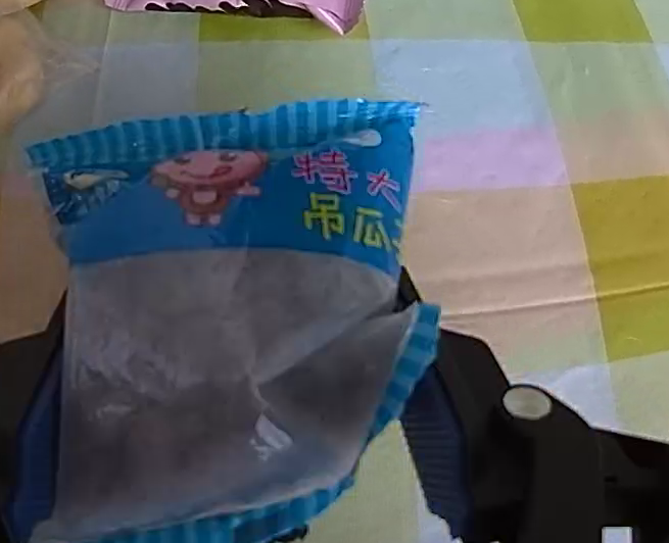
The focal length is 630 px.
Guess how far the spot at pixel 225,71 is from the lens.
Estimated at 0.184 meters.
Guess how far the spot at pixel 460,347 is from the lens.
Estimated at 0.098 meters.
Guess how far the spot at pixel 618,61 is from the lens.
Estimated at 0.200 meters.
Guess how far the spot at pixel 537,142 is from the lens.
Estimated at 0.185 meters.
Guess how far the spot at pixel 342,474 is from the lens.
Estimated at 0.086 meters.
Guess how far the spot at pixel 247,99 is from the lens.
Estimated at 0.182 meters.
